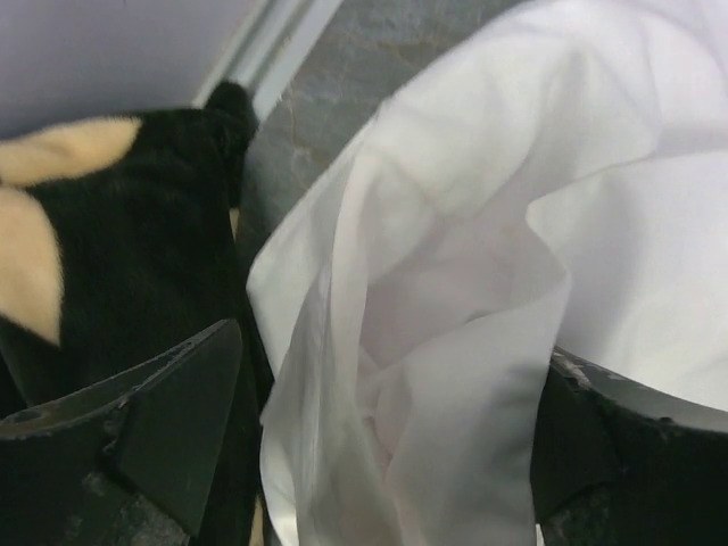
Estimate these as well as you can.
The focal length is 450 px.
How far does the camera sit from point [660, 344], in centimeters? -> Its depth is about 16.3 cm.
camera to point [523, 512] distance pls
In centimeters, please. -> Maybe 10.7 cm.
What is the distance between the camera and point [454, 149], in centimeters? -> 19.2 cm or so.
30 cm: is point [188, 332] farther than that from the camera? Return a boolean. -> False
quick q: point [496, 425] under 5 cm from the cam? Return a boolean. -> False
